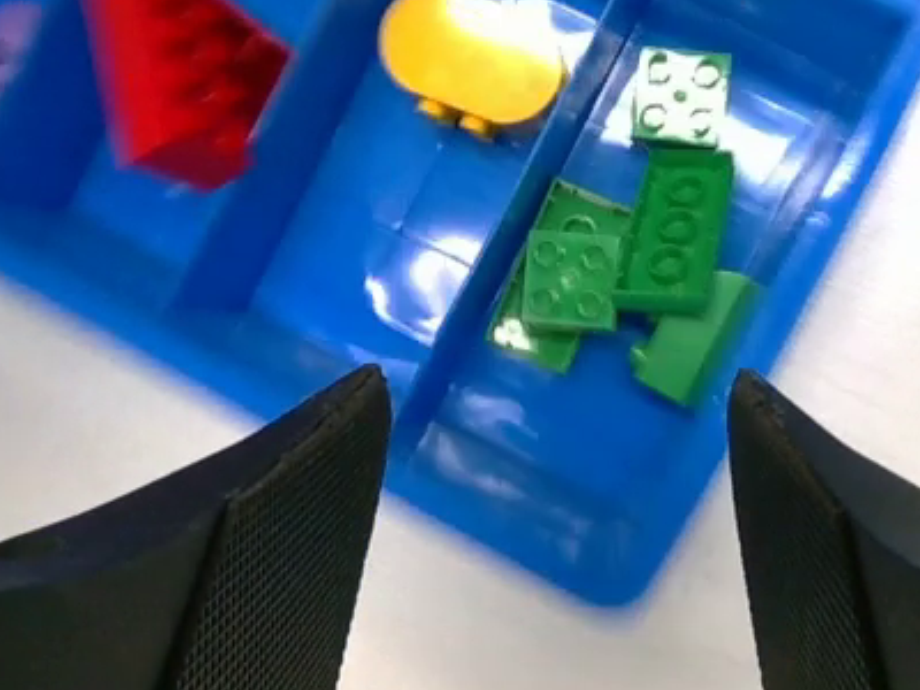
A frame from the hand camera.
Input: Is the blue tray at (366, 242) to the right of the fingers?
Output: No
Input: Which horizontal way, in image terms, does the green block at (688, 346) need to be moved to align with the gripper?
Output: Left
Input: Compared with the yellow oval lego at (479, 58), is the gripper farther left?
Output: No
